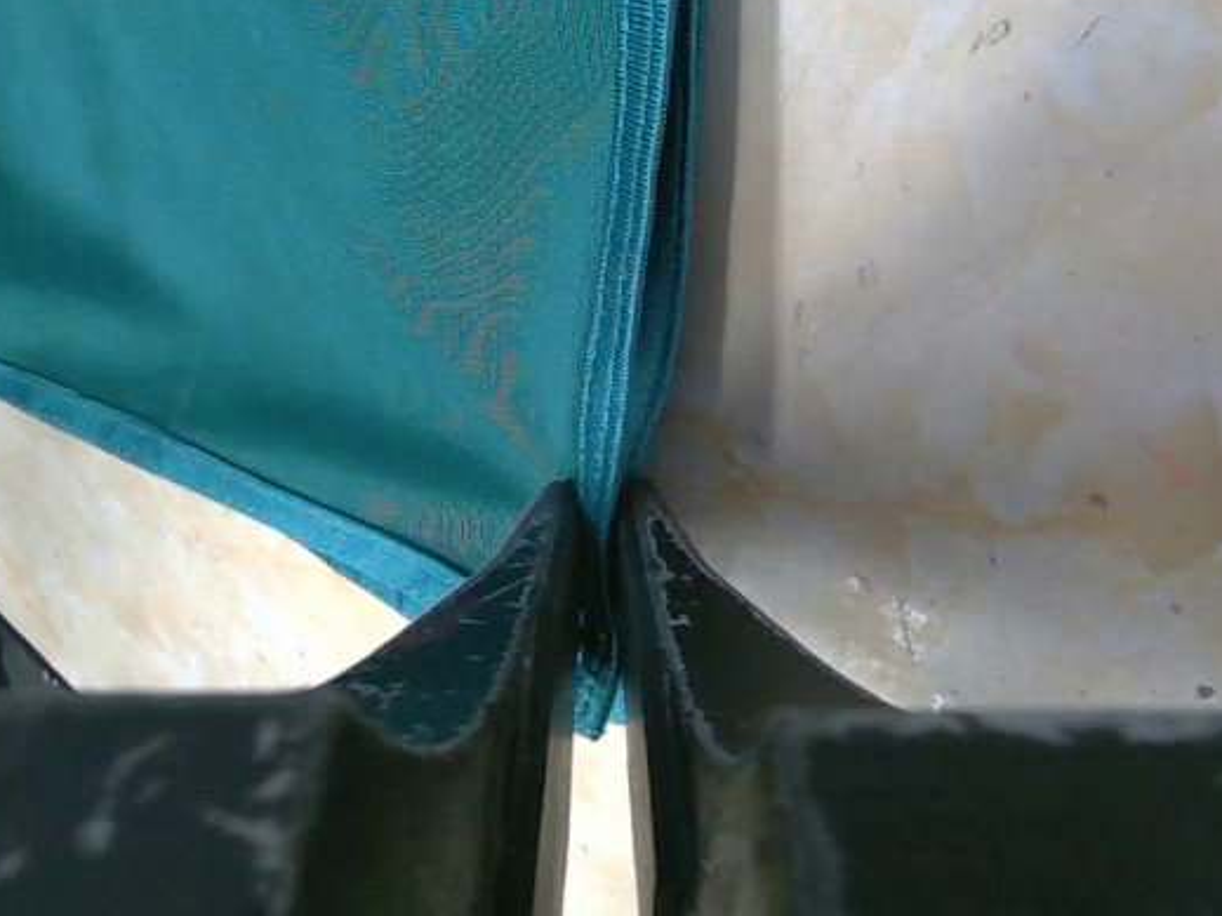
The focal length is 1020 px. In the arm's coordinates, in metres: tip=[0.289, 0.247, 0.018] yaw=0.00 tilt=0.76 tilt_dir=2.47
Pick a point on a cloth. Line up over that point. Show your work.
Cloth: pixel (257, 34)
Going straight down, the gripper lands at: (622, 484)
Error right in the picture ≈ -0.069 m
Error up in the picture ≈ 0.060 m
Picture right, in the arm's axes = (cos(yaw), sin(yaw)) = (cos(0.00), sin(0.00)) = (1.000, 0.000)
Picture up, in the arm's axes = (-sin(yaw), cos(yaw)) = (0.000, 1.000)
Move = error right × picture right + error up × picture up = -0.069 × (1.000, 0.000) + 0.060 × (0.000, 1.000) = (-0.069, 0.060) m
New position = tip + move = (0.289, 0.247) + (-0.069, 0.060) = (0.220, 0.307) m
Distance to move = √((-0.069)² + 0.060²) = 0.091 m
Lined up before the move (within 0.02 m)? 0.091 ≥ 0.02, so no
